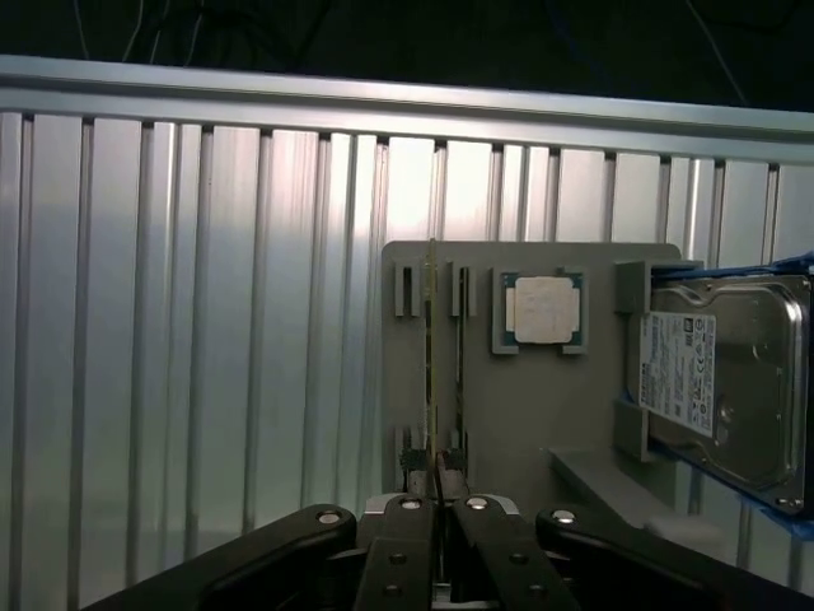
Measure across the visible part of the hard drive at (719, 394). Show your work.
Actual span ≈ 10.0 cm
Opposite edges: (717, 277), (721, 478)
Span in pixels = √((721 − 717)² + (478 − 277)²) = 201 px
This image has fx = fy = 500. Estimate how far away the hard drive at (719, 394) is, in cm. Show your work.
Distance = focal length × actual span ÷ span in pixels = 500 × 10.0 ÷ 201 = 24.9 cm
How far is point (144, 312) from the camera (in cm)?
34.0
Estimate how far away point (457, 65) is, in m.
1.15
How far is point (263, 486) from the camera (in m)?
0.34
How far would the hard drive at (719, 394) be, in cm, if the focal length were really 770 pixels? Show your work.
Distance = focal length × actual span ÷ span in pixels = 770 × 10.0 ÷ 201 = 38.3 cm
